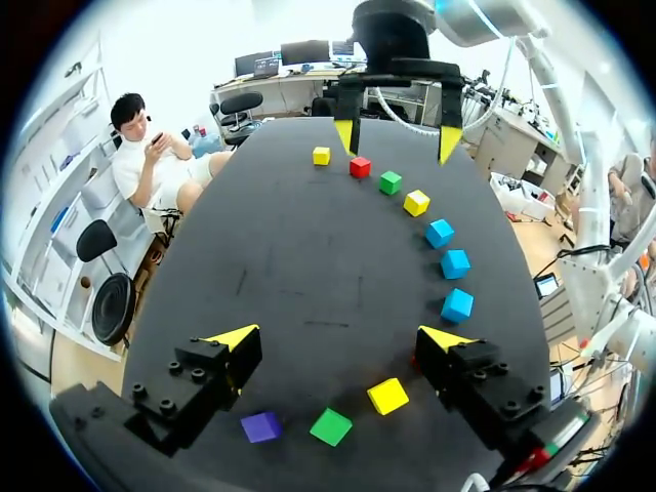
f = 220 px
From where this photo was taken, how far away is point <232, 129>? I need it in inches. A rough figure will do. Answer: 48 inches
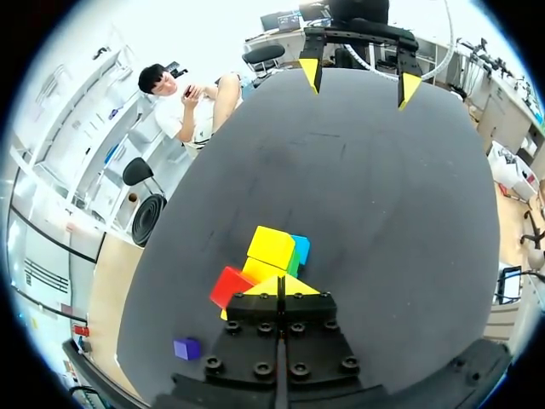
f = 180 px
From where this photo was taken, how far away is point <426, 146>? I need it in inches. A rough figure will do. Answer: 9 inches
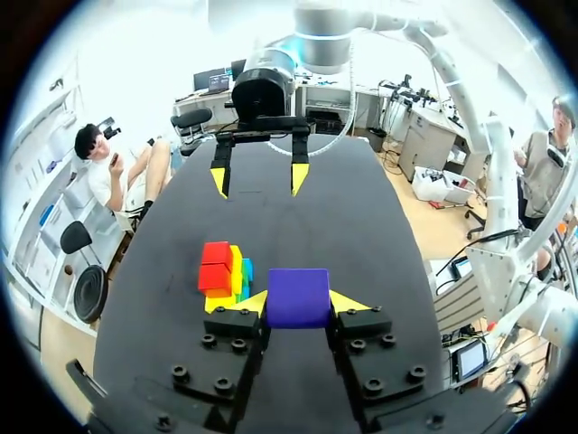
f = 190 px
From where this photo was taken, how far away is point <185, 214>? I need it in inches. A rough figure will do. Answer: 16 inches
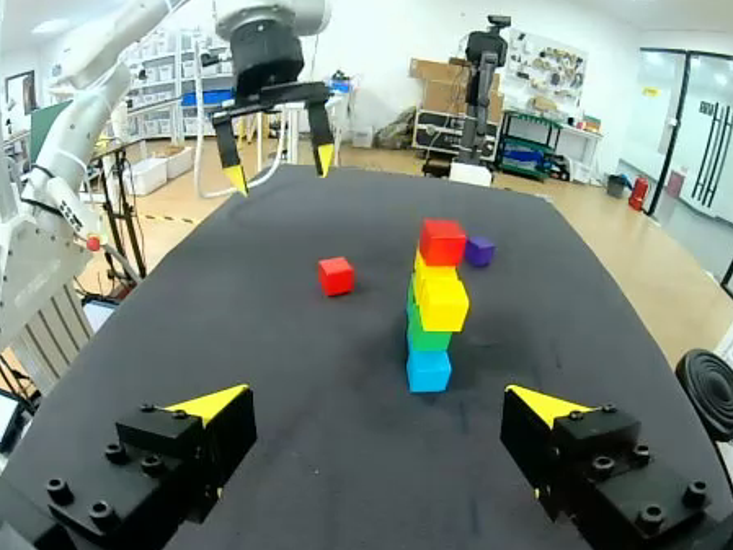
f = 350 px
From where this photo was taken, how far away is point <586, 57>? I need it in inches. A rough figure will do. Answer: 128 inches
